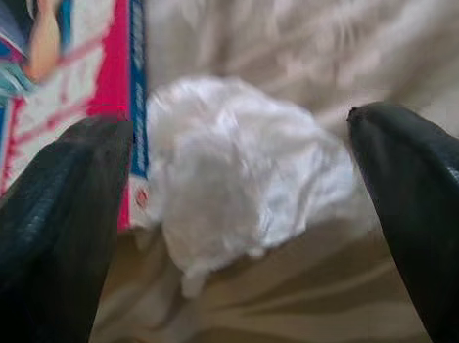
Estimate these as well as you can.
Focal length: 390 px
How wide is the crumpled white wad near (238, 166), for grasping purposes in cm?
Approx. 6.0 cm
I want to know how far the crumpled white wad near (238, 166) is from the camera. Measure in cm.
Approx. 12.1 cm
